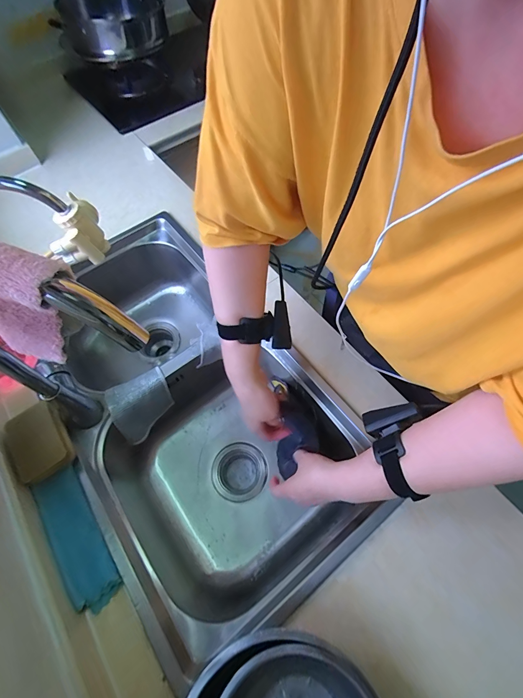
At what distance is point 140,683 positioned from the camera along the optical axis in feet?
1.342

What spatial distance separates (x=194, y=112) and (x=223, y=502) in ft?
3.263

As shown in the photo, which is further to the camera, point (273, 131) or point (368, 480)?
point (368, 480)

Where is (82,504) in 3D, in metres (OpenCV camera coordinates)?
(-0.256, 0.222, 0.487)

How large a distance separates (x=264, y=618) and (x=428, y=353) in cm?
38.5

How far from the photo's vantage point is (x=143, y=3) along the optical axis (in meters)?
0.953

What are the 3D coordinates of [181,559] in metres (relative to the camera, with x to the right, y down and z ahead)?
(-0.140, 0.371, 0.601)

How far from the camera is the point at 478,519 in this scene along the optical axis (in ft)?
1.495

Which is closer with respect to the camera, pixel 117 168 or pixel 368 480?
pixel 368 480

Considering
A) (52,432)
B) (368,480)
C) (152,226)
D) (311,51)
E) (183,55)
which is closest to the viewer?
(311,51)

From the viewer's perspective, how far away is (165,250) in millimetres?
750

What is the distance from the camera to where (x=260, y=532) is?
0.618m

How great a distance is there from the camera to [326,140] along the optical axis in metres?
0.262

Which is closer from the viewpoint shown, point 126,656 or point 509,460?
point 509,460

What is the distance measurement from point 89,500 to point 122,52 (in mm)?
1078

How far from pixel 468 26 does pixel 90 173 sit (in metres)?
0.896

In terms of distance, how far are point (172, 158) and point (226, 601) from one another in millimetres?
1034

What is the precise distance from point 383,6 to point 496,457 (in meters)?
0.345

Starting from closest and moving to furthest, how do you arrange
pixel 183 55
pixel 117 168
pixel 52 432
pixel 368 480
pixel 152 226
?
pixel 368 480, pixel 52 432, pixel 152 226, pixel 117 168, pixel 183 55

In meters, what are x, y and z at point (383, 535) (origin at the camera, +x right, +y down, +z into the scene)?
(0.169, 0.257, 0.463)

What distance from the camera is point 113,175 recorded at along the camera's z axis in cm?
84.0

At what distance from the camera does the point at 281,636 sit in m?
0.372

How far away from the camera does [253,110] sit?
0.256 metres
